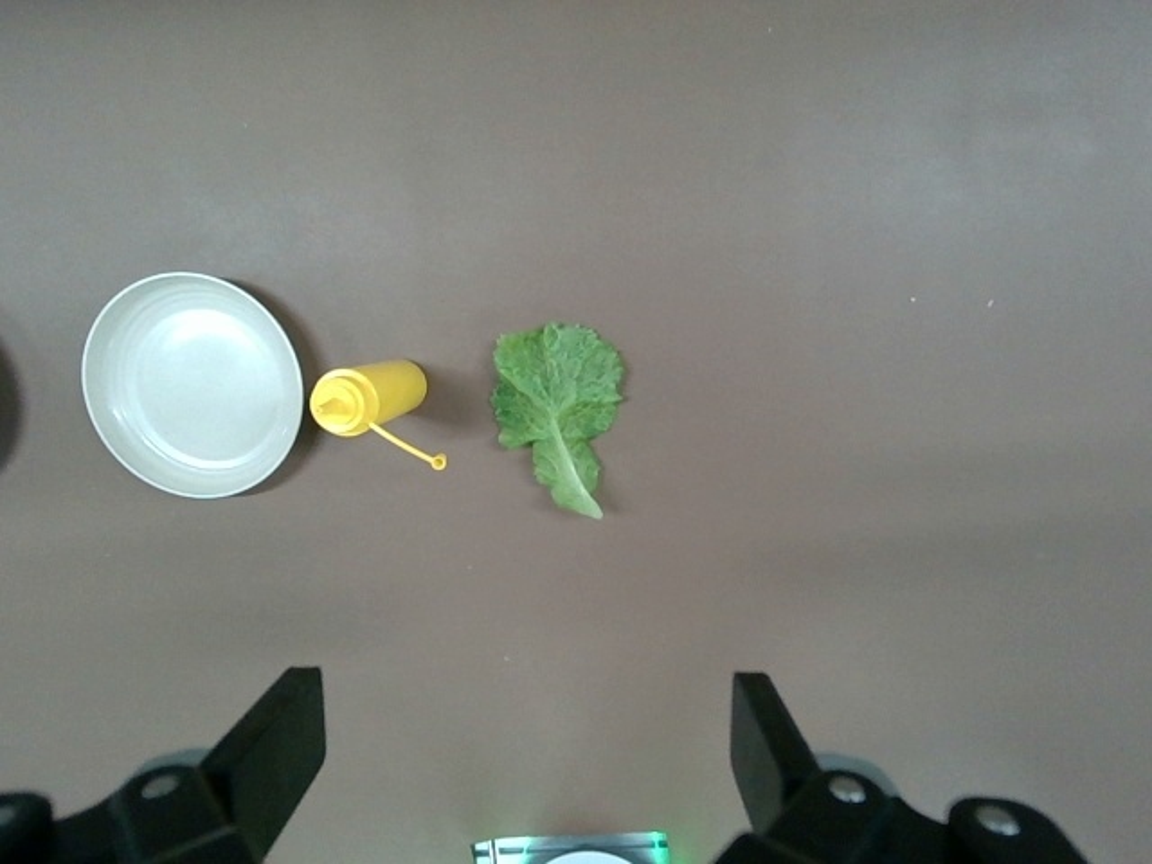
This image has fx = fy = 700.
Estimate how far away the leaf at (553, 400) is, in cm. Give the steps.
Real size ≈ 13.7 cm
Opposite edges: (540, 481), (566, 325)
Apparent size = sqrt((566 - 540)^2 + (481 - 325)^2) = 158 px
Depth = focal length * real size / apparent size = 700 * 13.7 / 158 = 60.7 cm
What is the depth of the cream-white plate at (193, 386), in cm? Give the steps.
Real size ≈ 19.9 cm
Opposite edges: (140, 281), (244, 488)
Apparent size = sqrt((244 - 140)^2 + (488 - 281)^2) = 232 px
Depth = focal length * real size / apparent size = 700 * 19.9 / 232 = 60.0 cm
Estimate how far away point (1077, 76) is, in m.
0.55
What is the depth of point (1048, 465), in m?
0.61
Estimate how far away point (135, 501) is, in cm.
65.6
